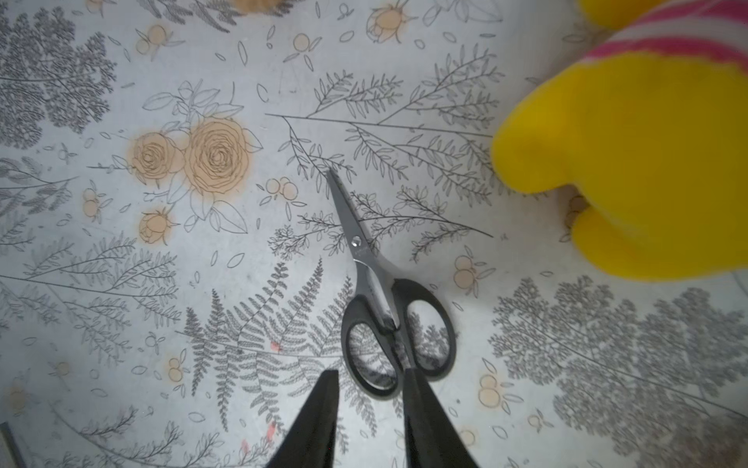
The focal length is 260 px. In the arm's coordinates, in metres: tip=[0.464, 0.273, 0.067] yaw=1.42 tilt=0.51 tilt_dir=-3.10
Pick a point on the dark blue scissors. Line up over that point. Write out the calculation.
Dark blue scissors: at (367, 312)
Going straight down, the gripper lands at: (380, 341)
Gap right in the image ~ -0.007 m
Gap up in the image ~ 0.013 m
Image right, in the arm's axes = (cos(yaw), sin(yaw)) = (cos(1.42), sin(1.42)) = (0.150, 0.989)
Image up, in the arm's axes = (-sin(yaw), cos(yaw)) = (-0.989, 0.150)
Move = gap right * image right + gap up * image up = -0.007 * (0.150, 0.989) + 0.013 * (-0.989, 0.150) = (-0.014, -0.005) m
Target = tip + move = (0.464, 0.273) + (-0.014, -0.005) = (0.450, 0.268) m
Length of the move = sqrt((-0.014)**2 + (-0.005)**2) = 0.015 m
Lined up already (within 0.02 m)? 0.015 < 0.02, so yes
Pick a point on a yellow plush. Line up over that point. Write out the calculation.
Yellow plush: at (632, 127)
Going straight down, the gripper lands at: (380, 341)
Gap right in the image ~ 0.074 m
Gap up in the image ~ 0.078 m
Image right, in the arm's axes = (cos(yaw), sin(yaw)) = (cos(1.42), sin(1.42)) = (0.150, 0.989)
Image up, in the arm's axes = (-sin(yaw), cos(yaw)) = (-0.989, 0.150)
Move = gap right * image right + gap up * image up = 0.074 * (0.150, 0.989) + 0.078 * (-0.989, 0.150) = (-0.066, 0.085) m
Target = tip + move = (0.464, 0.273) + (-0.066, 0.085) = (0.398, 0.358) m
Length of the move = sqrt((-0.066)**2 + 0.085**2) = 0.108 m
Lined up already (within 0.02 m)? 0.108 >= 0.02, so no
